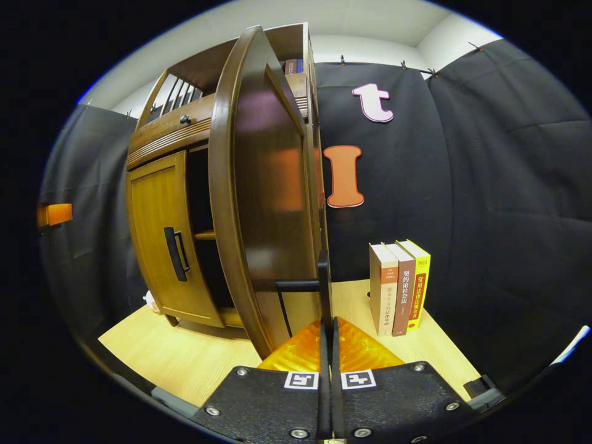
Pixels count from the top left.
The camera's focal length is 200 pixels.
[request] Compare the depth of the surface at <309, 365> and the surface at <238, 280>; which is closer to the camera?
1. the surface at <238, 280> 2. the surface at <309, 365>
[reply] 2. the surface at <309, 365>
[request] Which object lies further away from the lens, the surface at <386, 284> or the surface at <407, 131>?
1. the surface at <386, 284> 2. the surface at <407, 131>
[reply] 2. the surface at <407, 131>
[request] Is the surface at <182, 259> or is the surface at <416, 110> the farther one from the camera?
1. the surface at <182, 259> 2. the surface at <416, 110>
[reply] 2. the surface at <416, 110>
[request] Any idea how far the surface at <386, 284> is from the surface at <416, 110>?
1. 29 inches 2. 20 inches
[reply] 1. 29 inches
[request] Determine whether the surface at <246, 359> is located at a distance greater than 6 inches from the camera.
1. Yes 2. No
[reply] 1. Yes
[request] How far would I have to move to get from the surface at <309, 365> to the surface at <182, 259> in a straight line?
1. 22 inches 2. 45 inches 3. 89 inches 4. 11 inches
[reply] 4. 11 inches
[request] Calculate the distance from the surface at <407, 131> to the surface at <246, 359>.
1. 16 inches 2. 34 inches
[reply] 2. 34 inches
